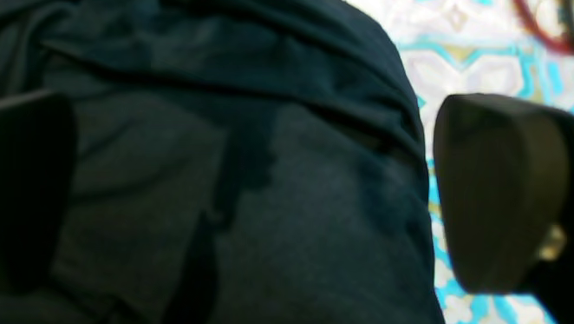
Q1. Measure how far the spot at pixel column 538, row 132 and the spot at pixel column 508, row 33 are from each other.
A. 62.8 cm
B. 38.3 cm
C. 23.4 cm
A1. C

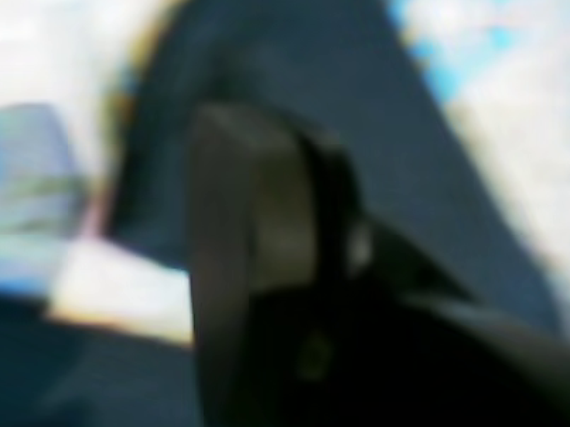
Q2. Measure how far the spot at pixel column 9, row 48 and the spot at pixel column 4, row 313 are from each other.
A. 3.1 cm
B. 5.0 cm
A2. B

